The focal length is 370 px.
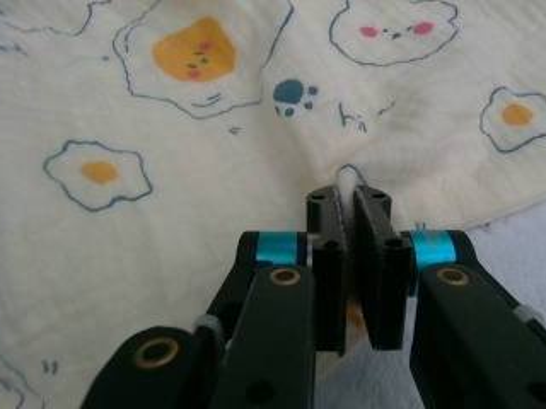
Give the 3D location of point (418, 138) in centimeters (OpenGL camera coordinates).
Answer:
(4.1, 1.9, -10.2)

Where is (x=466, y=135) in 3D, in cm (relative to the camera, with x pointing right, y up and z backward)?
(5.8, 2.1, -10.6)

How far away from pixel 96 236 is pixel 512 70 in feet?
0.462

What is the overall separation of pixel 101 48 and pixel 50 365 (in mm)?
127

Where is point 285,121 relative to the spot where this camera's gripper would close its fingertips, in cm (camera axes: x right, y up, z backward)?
(-1.5, 3.3, -0.6)

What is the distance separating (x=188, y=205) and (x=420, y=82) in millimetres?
86

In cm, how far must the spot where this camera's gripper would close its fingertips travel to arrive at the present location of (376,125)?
3.3

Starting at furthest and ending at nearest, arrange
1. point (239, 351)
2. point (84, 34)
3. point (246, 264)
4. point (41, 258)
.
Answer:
point (84, 34), point (41, 258), point (246, 264), point (239, 351)

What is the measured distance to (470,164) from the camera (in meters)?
0.100

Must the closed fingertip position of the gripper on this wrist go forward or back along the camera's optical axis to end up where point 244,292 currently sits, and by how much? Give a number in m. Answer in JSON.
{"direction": "back", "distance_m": 0.038}

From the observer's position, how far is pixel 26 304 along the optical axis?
0.095m

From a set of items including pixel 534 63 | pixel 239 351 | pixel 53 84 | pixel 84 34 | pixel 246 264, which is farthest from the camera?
pixel 84 34

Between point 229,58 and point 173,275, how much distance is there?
0.292 ft

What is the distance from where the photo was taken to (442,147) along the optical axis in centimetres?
10.2

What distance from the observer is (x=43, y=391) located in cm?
8.7

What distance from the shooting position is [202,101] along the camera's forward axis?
0.134 m

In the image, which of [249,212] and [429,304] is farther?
[249,212]

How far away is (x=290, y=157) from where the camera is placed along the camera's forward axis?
0.112 meters

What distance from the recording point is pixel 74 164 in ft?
0.378

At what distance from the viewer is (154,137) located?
0.407ft

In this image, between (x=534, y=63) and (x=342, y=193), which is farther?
(x=534, y=63)

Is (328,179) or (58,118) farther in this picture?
(58,118)

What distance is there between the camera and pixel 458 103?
4.47 inches

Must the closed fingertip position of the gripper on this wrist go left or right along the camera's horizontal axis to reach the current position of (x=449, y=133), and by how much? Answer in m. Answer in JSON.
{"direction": "right", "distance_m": 0.033}

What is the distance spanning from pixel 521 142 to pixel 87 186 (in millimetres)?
138

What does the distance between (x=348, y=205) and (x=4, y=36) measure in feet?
0.563

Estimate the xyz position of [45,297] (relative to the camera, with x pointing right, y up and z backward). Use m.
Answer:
(-0.056, -0.023, -0.096)
